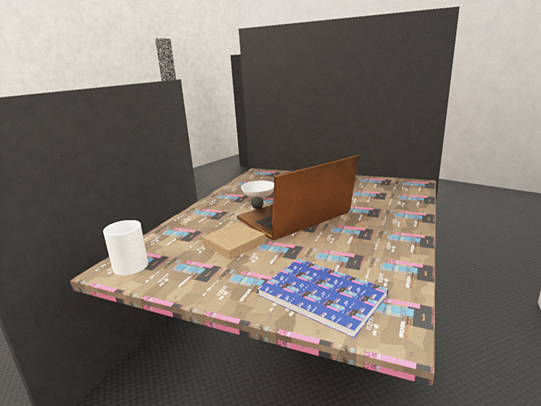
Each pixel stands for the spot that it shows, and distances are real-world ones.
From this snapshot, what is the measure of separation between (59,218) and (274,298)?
861 millimetres

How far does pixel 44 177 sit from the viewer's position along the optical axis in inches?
44.97

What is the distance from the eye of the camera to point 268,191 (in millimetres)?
1287

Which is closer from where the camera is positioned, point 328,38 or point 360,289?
point 360,289

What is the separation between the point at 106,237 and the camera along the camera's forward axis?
847mm

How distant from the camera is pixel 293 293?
2.428 feet

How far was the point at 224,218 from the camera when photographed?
1161mm

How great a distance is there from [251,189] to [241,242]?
459 mm

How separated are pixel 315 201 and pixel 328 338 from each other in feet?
1.53

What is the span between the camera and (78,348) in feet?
4.33

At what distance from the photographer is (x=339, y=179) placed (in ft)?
3.46

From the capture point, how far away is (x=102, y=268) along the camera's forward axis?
2.974 ft

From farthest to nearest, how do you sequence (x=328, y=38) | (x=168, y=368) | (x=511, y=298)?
(x=511, y=298), (x=168, y=368), (x=328, y=38)

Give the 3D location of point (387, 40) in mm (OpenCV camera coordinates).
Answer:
(422, -582, 1298)

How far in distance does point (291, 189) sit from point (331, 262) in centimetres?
21.7

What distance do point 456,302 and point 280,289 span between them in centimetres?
138.1

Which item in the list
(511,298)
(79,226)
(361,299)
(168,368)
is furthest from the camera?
(511,298)

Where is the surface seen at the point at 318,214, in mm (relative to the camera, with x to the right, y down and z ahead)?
(141, 35, 1066)

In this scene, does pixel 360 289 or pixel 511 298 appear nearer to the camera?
pixel 360 289

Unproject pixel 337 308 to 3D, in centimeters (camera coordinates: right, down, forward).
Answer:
(12.8, 20.1, 68.6)

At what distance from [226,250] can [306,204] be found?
0.859 ft

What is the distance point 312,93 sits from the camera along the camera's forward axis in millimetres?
1470
